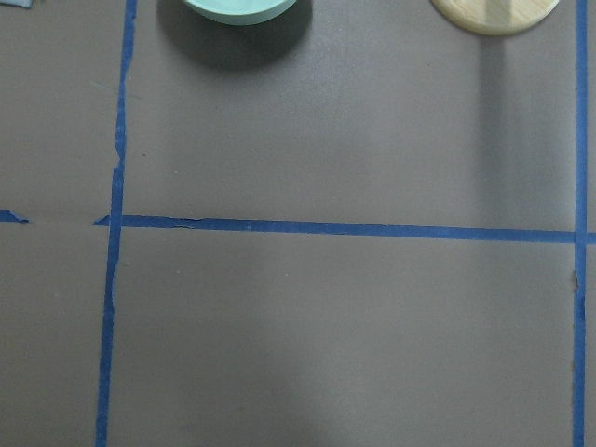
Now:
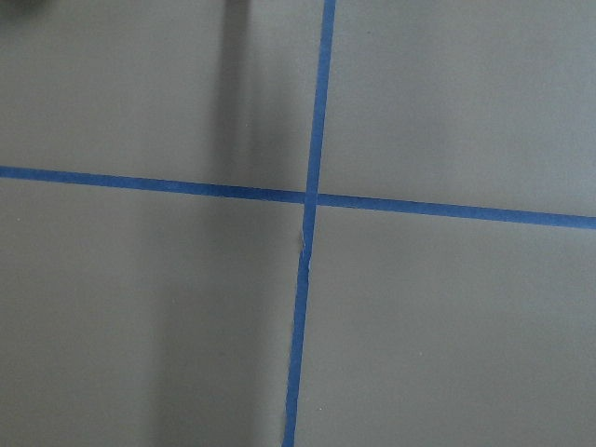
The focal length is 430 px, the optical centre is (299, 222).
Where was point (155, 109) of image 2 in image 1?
[418, 156]
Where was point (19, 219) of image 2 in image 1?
[287, 275]
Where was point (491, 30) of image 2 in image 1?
out of view
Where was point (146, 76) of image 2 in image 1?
[407, 123]
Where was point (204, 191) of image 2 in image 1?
[475, 235]
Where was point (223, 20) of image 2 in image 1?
[478, 64]
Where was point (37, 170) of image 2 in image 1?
[303, 224]
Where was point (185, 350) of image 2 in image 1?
[470, 396]
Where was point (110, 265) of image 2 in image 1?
[386, 316]
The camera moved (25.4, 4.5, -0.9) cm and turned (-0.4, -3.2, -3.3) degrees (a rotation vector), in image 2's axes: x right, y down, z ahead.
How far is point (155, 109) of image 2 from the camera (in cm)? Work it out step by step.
Match in image 1: (418, 156)
Lens distortion: small
Corrected for the turn = (418, 156) rotated by (0.4, 3.2, 3.3) degrees = (448, 160)
Shift in x = 448 - 155 = 293 px
Pixels from centre = 448 - 299 = 149 px
Depth = (focal length * move right - pixels from centre * move ahead) / shift = (430 * 25.4 - 149 * (-0.9)) / 293 = (10922 - (-134.1)) / 293 = 11056.1 / 293 = 37.7 cm
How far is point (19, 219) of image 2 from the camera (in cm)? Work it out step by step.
Match in image 1: (287, 275)
Lens distortion: small
Corrected for the turn = (287, 275) rotated by (0.4, 3.2, 3.3) degrees = (308, 272)
Shift in x = 308 - 19 = 289 px
Pixels from centre = 308 - 299 = 9 px
Depth = (focal length * move right - pixels from centre * move ahead) / shift = (430 * 25.4 - 9 * (-0.9)) / 289 = (10922 - (-8.1)) / 289 = 10930.1 / 289 = 37.8 cm
